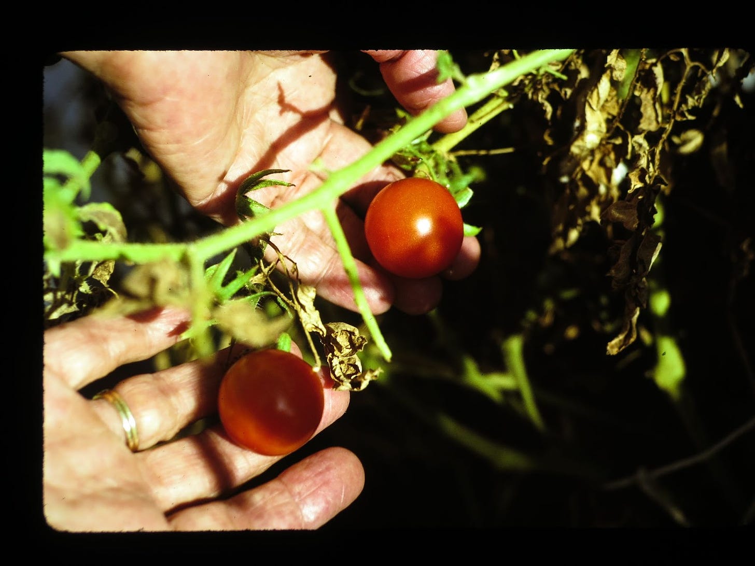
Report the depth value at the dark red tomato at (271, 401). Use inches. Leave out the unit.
10.4
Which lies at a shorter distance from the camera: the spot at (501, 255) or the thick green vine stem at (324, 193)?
thick green vine stem at (324, 193)
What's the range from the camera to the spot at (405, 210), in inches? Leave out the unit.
11.0
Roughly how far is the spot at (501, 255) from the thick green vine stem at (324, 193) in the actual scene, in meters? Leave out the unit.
0.140
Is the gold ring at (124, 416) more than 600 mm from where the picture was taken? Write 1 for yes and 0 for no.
0
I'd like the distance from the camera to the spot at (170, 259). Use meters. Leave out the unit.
0.231
